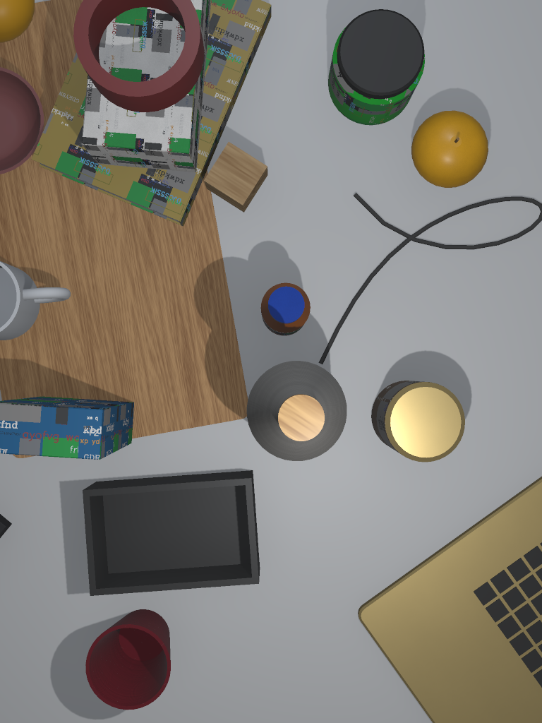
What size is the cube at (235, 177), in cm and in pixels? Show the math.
True size ~ 4.7 cm
Opposite edges: (222, 198), (250, 155)
Apparent size = sqrt((250 - 222)**2 + (198 - 155)**2) = 51 px
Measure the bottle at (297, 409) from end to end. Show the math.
True size ~ 7.4 cm
Opposite edges: (297, 361), (297, 460)
Apparent size = 460 - 361 = 99 px
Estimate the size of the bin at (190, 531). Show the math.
True size ~ 14.8 cm
Opposite edges: (86, 539), (256, 526)
Apparent size = sqrt((256 - 86)**2 + (539 - 526)**2) = 170 px
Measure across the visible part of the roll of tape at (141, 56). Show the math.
True size ~ 9.9 cm
Opposite edges: (77, 56), (203, 56)
Apparent size = 203 - 77 = 126 px
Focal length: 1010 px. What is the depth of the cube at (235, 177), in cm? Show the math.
Depth = focal length * true size / apparent size = 1010 * 4.7 / 51 = 93.1 cm
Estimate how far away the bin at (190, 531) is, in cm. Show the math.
Depth = focal length * true size / apparent size = 1010 * 14.8 / 170 = 87.9 cm
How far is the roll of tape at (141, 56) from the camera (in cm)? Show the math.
Depth = focal length * true size / apparent size = 1010 * 9.9 / 126 = 79.4 cm
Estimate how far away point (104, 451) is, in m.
0.795
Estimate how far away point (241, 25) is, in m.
0.923
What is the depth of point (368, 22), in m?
0.857
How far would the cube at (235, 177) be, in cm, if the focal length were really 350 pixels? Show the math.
Depth = focal length * true size / apparent size = 350 * 4.7 / 51 = 32.3 cm
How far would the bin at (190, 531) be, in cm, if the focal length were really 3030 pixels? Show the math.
Depth = focal length * true size / apparent size = 3030 * 14.8 / 170 = 263.8 cm
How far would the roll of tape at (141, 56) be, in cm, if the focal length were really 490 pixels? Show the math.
Depth = focal length * true size / apparent size = 490 * 9.9 / 126 = 38.5 cm
